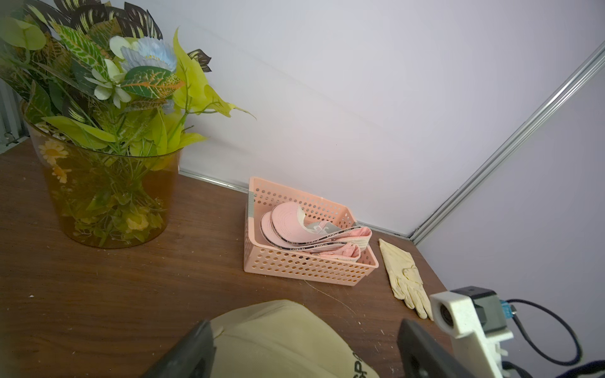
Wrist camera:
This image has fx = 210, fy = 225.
Q: If I'm looking through this camera, how far away is the surface at (376, 299) (m)?
A: about 0.523 metres
Q: The surface at (227, 182) or the surface at (151, 193), farther from camera?
A: the surface at (227, 182)
Q: Which of these is closer to the viewer: the surface at (508, 224) or the surface at (60, 134)?
A: the surface at (60, 134)
Q: Depth of the surface at (196, 203) from the viewer (m)?
A: about 0.472 metres
